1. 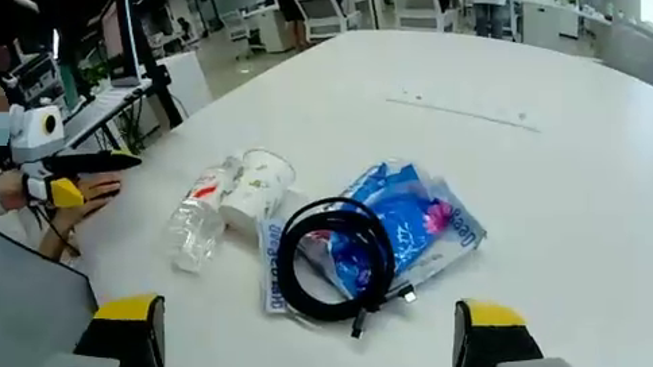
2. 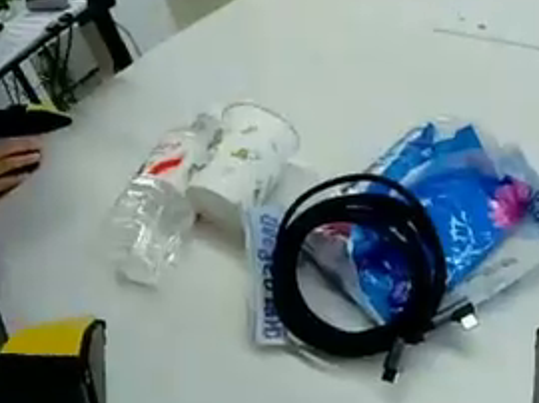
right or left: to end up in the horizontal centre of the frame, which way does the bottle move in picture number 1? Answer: right
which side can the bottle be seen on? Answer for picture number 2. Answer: left
